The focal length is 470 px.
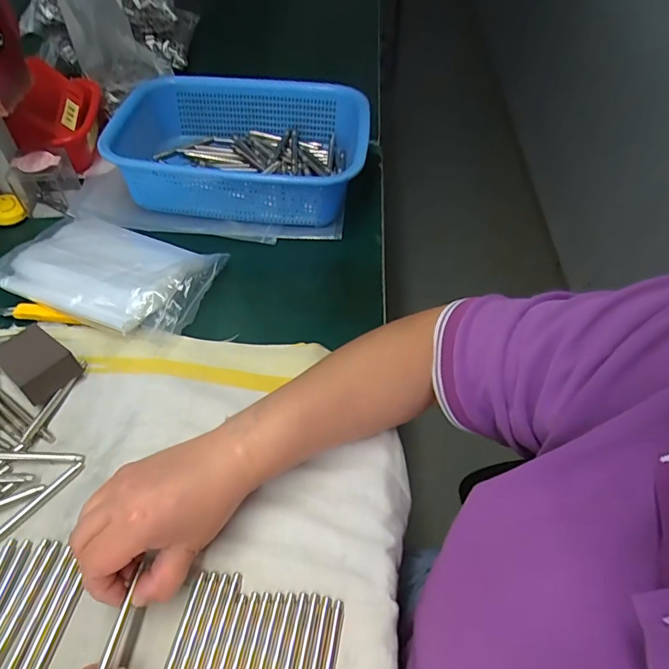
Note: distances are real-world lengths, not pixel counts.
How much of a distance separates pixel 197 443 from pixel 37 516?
147mm

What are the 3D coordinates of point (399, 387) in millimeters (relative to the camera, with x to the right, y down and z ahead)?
(48, 42, 355)

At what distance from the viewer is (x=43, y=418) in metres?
0.379

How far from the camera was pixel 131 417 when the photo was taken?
0.380m

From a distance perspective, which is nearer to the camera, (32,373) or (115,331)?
(32,373)

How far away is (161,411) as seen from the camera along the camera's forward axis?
1.260ft

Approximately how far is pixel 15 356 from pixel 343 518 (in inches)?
12.35

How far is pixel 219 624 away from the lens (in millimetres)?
289

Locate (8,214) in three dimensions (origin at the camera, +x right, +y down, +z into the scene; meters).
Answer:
(-0.394, -0.142, 0.547)

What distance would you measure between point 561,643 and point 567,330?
0.162 m

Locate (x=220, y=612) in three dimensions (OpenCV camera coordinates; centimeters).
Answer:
(-7.6, 18.7, 29.2)

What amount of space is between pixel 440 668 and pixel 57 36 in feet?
3.254

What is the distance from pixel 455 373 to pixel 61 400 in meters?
0.334

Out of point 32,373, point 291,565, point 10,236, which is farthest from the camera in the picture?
point 10,236

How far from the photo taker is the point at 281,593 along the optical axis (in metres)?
0.302

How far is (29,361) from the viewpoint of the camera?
0.383m

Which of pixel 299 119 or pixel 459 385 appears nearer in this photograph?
pixel 459 385

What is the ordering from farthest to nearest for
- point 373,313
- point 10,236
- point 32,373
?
point 10,236
point 373,313
point 32,373

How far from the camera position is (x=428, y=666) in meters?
0.269

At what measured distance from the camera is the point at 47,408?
0.384 metres

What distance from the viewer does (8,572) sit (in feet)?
0.994

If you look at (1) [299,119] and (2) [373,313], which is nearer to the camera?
(2) [373,313]

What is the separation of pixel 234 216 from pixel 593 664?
0.499m
